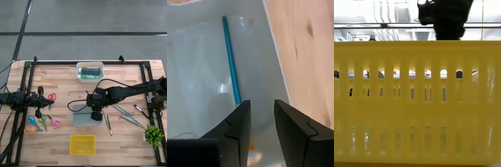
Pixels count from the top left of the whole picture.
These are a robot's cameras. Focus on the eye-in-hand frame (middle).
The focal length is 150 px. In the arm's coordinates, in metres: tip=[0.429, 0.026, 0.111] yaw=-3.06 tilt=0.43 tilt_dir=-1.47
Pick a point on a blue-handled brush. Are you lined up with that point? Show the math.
Blue-handled brush: at (232, 65)
Going straight down, the gripper lands at: (259, 102)
Error right in the picture ≈ -0.041 m
Error up in the picture ≈ 0.054 m
Picture right, in the arm's axes = (cos(yaw), sin(yaw)) = (cos(-3.06), sin(-3.06)) = (-0.997, -0.082)
Picture up, in the arm's axes = (-sin(yaw), cos(yaw)) = (0.082, -0.997)
Move = error right × picture right + error up × picture up = -0.041 × (-0.997, -0.082) + 0.054 × (0.082, -0.997) = (0.045, -0.050) m
Target = tip + move = (0.429, 0.026) + (0.045, -0.050) = (0.474, -0.024) m
Distance to move = √(0.045² + (-0.050)²) = 0.067 m
Lined up (within 0.02 m)? 0.067 ≥ 0.02, so no
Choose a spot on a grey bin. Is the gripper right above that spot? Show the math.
Grey bin: at (180, 102)
Going straight down, the gripper lands at: (259, 102)
Error right in the picture ≈ -0.110 m
Error up in the picture ≈ -0.001 m
Picture right, in the arm's axes = (cos(yaw), sin(yaw)) = (cos(-3.06), sin(-3.06)) = (-0.997, -0.082)
Picture up, in the arm's axes = (-sin(yaw), cos(yaw)) = (0.082, -0.997)
Move = error right × picture right + error up × picture up = -0.110 × (-0.997, -0.082) + (-0.001) × (0.082, -0.997) = (0.110, 0.010) m
Target = tip + move = (0.429, 0.026) + (0.110, 0.010) = (0.539, 0.036) m
Distance to move = √(0.110² + 0.010²) = 0.110 m
Lined up (within 0.02 m)? 0.110 ≥ 0.02, so no
